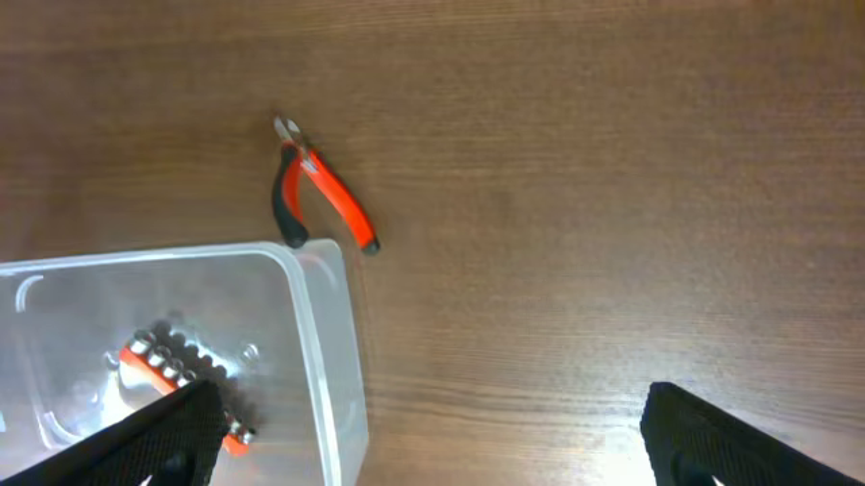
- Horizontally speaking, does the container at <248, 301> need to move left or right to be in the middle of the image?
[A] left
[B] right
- [B] right
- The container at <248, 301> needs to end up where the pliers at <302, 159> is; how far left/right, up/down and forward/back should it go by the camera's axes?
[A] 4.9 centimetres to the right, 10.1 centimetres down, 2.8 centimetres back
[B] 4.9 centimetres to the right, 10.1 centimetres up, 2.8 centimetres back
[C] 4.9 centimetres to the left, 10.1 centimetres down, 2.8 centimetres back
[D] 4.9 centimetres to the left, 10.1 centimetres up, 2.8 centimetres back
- [B] 4.9 centimetres to the right, 10.1 centimetres up, 2.8 centimetres back
